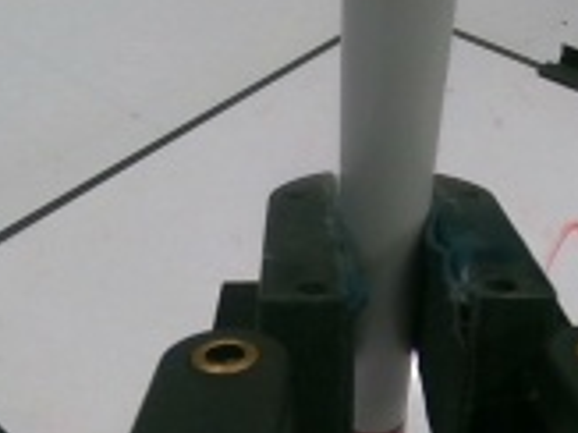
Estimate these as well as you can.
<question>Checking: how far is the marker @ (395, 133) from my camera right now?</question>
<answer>0.087 metres</answer>
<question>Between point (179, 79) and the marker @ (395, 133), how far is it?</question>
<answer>0.190 metres</answer>
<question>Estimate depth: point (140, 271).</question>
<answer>0.194 metres</answer>
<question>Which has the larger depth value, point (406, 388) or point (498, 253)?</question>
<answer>Point (406, 388)</answer>
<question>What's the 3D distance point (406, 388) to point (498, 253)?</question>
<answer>0.030 metres</answer>
